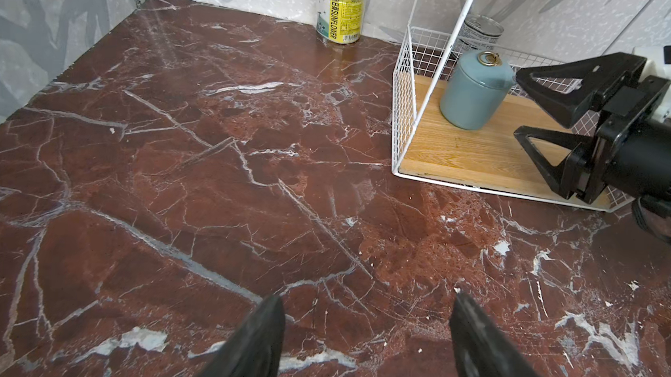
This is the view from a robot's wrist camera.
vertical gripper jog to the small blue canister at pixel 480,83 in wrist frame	1.7 centimeters up
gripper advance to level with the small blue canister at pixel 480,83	26.5 centimeters
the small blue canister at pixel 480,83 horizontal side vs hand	right
